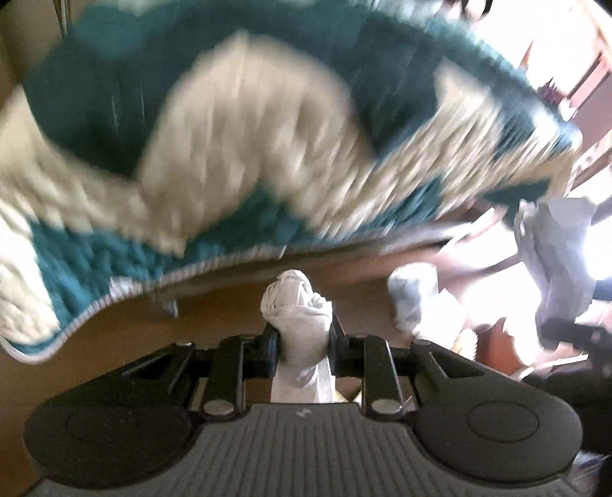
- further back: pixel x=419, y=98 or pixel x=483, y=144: pixel x=483, y=144
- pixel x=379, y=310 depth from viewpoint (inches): 19.8
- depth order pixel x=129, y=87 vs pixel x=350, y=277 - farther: pixel x=350, y=277
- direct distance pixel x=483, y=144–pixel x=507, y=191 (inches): 9.3
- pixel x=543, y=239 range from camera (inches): 4.9
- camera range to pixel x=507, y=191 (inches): 14.0
